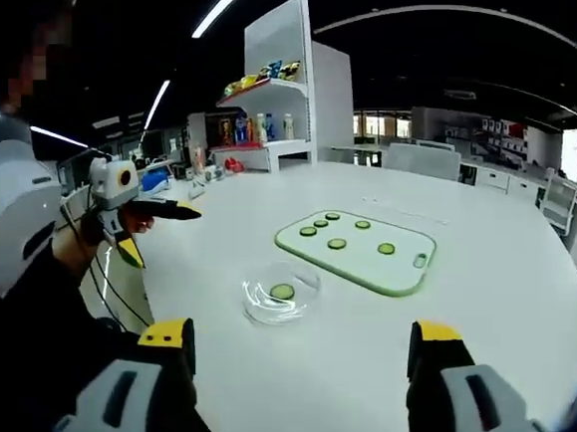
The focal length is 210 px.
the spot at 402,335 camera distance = 18.2 centimeters.
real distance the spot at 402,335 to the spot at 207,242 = 40.4 centimeters.
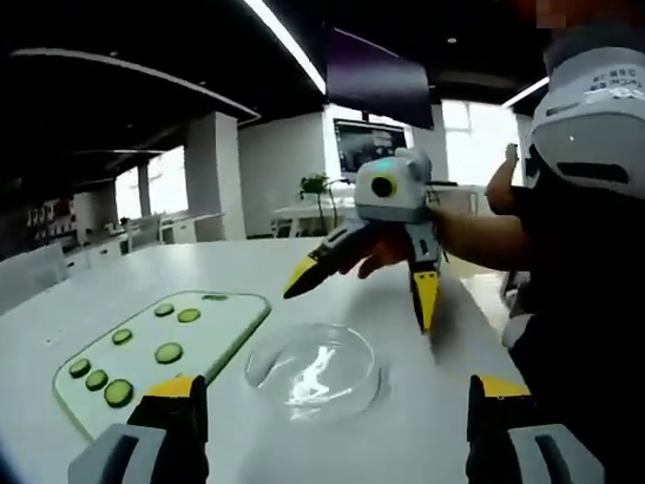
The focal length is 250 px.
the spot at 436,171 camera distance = 430.0 centimeters.
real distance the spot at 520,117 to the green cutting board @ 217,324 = 590.4 centimeters.
